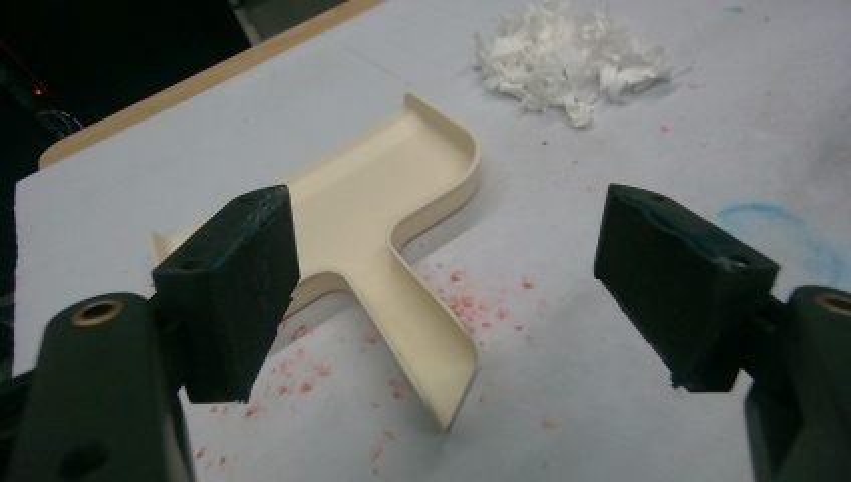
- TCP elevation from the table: 8 cm
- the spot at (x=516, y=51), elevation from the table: 2 cm
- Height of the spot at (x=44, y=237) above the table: 0 cm
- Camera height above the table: 16 cm
